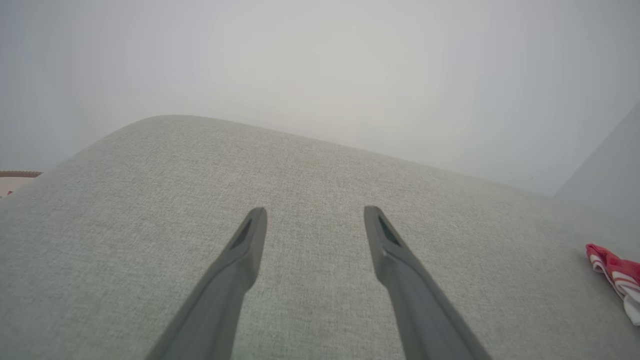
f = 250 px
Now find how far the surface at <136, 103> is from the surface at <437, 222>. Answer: That's roughly 28.4 inches.
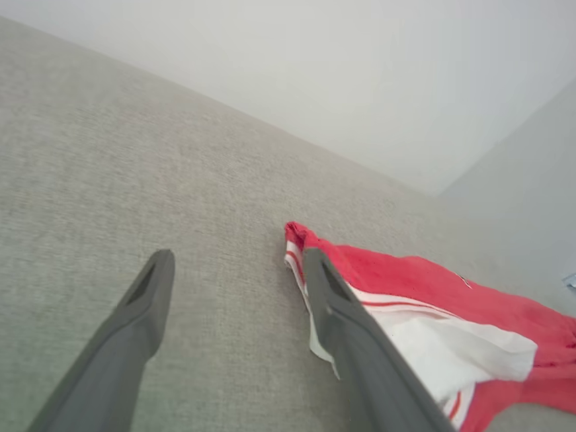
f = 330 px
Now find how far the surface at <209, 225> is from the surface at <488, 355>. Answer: That's roughly 7.9 inches.
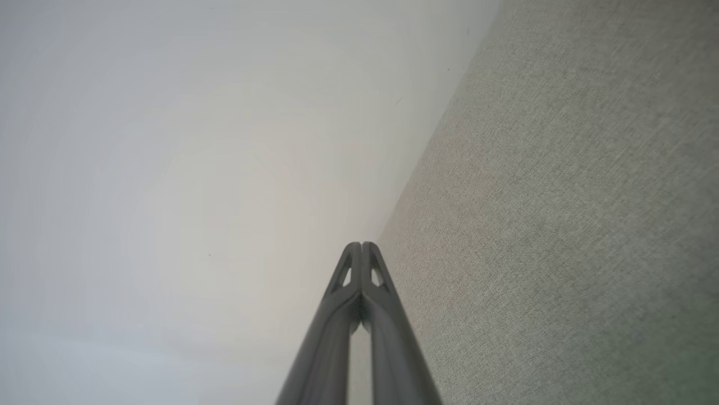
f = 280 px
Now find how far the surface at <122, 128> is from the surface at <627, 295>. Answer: That's roughly 29.4 inches.
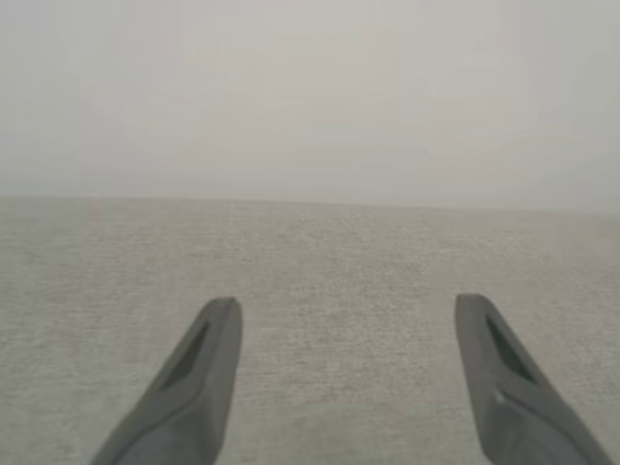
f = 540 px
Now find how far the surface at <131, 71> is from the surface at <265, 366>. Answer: That's roughly 14.0 inches.
